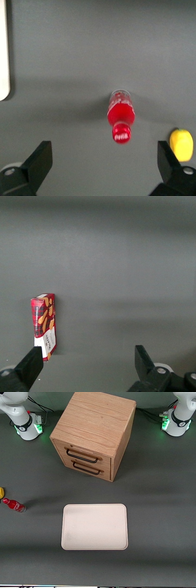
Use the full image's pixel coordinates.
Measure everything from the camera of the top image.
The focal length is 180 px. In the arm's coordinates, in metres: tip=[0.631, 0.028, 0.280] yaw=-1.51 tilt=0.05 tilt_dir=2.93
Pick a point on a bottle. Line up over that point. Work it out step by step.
Bottle: pixel (121, 114)
Going straight down, the gripper lands at: (112, 82)
Offset right in the picture ≈ 0.018 m
Offset up in the picture ≈ -0.028 m
Picture right, in the arm's axes = (cos(yaw), sin(yaw)) = (cos(-1.51), sin(-1.51)) = (0.061, -0.998)
Picture up, in the arm's axes = (-sin(yaw), cos(yaw)) = (0.998, 0.061)
Move = offset right * picture right + offset up * picture up = 0.018 * (0.061, -0.998) + (-0.028) * (0.998, 0.061) = (-0.027, -0.020) m
New position = tip + move = (0.631, 0.028) + (-0.027, -0.020) = (0.604, 0.008) m
Length of the move = sqrt((-0.027)^2 + (-0.020)^2) = 0.034 m
Lined up before moving (within 0.02 m)? 0.034 >= 0.02, so no
